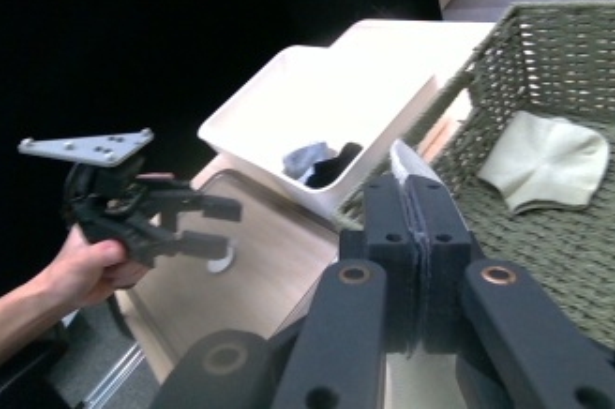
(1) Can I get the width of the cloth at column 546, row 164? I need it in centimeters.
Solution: approximately 9.3 cm
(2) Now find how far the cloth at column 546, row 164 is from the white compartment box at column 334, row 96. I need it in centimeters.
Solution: approximately 31.9 cm
